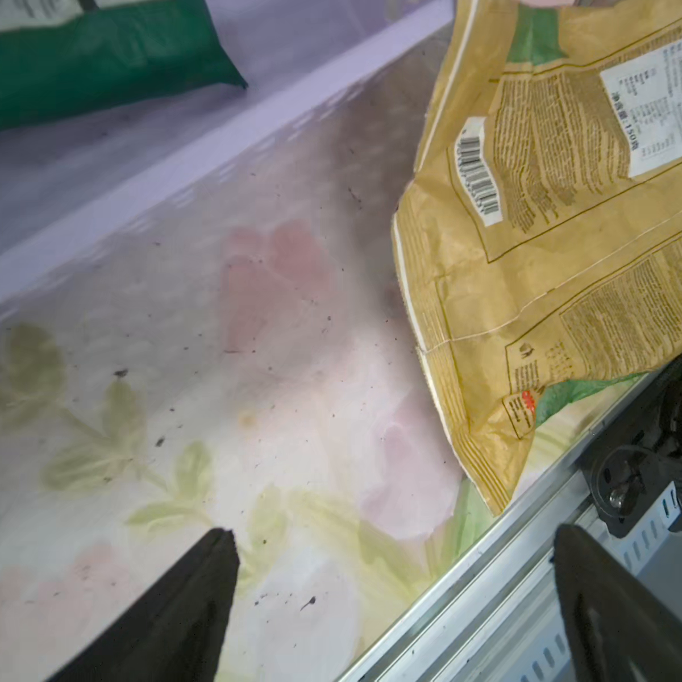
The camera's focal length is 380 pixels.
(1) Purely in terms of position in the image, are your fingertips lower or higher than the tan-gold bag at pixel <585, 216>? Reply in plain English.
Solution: In the image, the fingertips appear lower than the tan-gold bag at pixel <585, 216>.
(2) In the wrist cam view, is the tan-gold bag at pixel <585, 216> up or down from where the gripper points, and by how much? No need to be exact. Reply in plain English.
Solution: Offset is 0.05 m up.
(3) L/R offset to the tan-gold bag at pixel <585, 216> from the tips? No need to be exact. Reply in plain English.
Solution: Roughly 0.10 m to the right for the tan-gold bag at pixel <585, 216>.
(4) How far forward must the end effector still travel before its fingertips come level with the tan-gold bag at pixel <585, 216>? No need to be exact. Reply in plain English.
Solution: About 0.14 m along the axis.
